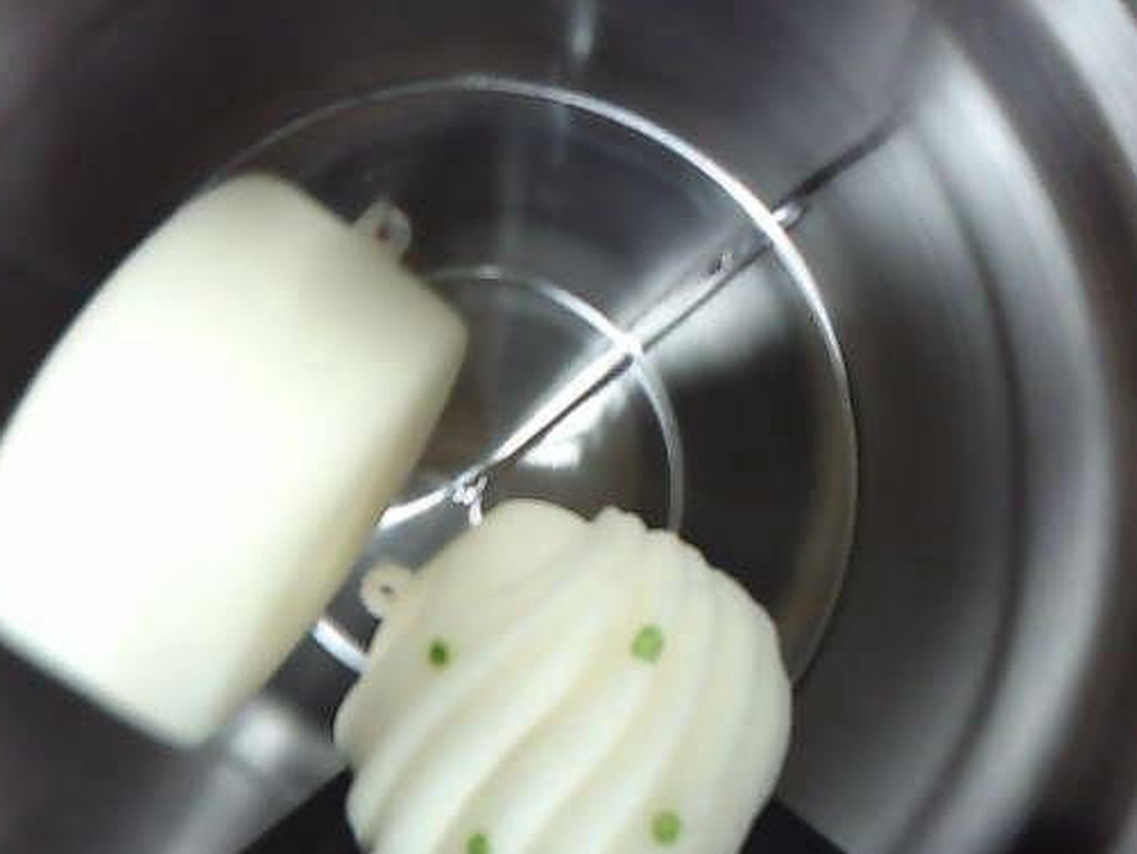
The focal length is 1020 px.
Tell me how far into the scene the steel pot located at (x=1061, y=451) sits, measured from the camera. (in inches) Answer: ~4.7 inches.
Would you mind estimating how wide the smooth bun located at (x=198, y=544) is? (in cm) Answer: ~3.6 centimeters.
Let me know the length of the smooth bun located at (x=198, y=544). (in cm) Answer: ~5.7 centimeters.
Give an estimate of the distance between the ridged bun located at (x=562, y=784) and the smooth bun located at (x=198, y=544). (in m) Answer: ~0.044 meters.
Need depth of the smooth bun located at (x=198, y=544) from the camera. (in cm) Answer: ~10.3 centimeters.
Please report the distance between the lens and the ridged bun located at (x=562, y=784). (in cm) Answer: ~9.6 centimeters.
